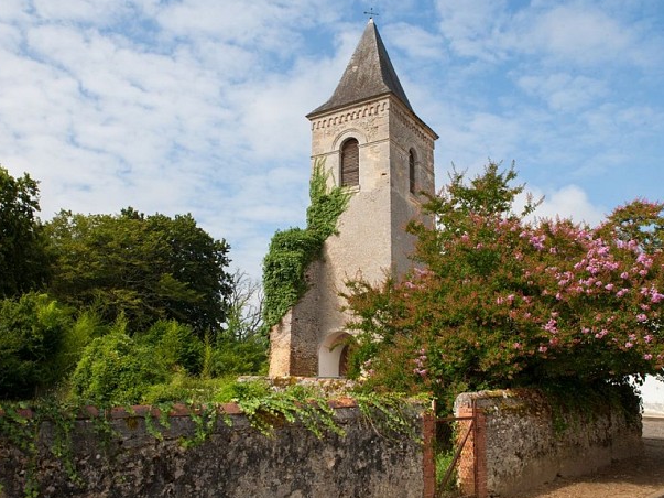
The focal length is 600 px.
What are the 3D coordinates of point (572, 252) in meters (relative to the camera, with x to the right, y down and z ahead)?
(3.73, 0.06, 9.40)

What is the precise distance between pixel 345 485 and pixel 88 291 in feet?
84.9

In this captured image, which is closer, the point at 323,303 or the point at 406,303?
the point at 406,303

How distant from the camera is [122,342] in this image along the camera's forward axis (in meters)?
15.3

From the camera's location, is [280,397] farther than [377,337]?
No

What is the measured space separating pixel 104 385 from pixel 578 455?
10.2 metres

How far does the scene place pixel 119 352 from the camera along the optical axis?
14937 millimetres

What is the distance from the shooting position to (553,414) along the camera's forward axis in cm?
908

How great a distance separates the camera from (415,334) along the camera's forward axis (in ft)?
30.8

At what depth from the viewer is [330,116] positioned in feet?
79.2

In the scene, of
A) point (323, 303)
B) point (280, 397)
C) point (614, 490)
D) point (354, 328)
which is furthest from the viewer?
point (323, 303)

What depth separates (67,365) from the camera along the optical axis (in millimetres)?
16842

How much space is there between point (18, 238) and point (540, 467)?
19.8 m

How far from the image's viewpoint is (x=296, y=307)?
2157 cm

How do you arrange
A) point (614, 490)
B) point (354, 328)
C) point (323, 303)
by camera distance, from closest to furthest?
point (614, 490)
point (354, 328)
point (323, 303)

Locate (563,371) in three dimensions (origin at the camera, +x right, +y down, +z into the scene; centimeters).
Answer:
(343, 182, 901)

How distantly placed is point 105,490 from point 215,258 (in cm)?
3076

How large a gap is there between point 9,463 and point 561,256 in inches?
318

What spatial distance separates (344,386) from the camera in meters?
14.3

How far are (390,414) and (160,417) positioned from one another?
2842 millimetres

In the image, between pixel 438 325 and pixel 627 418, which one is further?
pixel 627 418

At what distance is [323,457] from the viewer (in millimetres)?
5575

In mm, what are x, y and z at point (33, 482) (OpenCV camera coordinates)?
(-1808, 1410, 3657)
